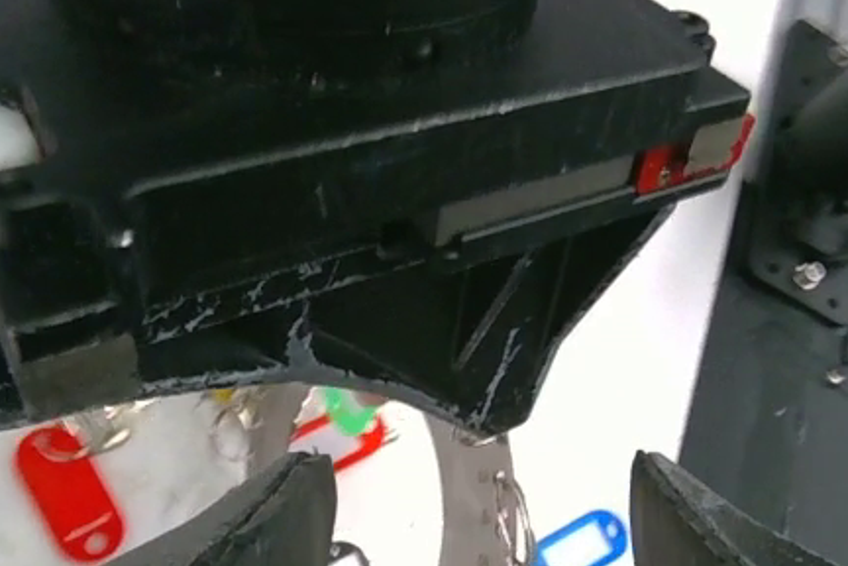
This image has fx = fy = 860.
After swapping the blue tag at [587, 543] with the red tag at [67, 490], is the blue tag at [587, 543] on the right or left side of the red tag at [67, 490], as seen by the camera?
(1) right
(2) left
Answer:
2
In standard image pixel coordinates, would the check x(the blue tag at [587, 543]) < x(the red tag at [67, 490]) pass?
(1) no
(2) yes
Answer:
1
